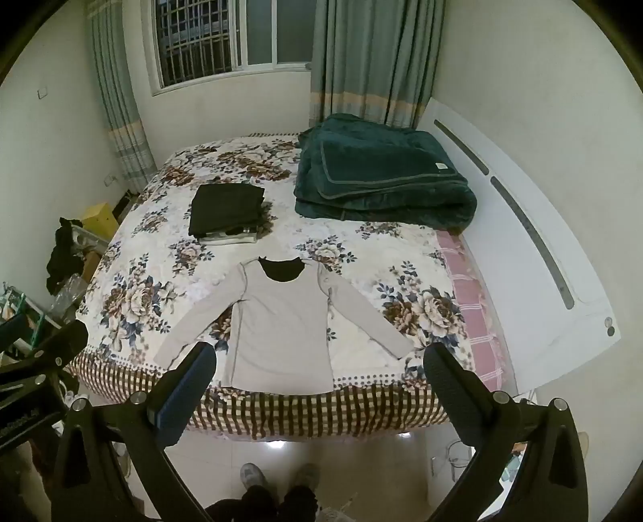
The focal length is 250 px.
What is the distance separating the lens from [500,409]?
66 millimetres
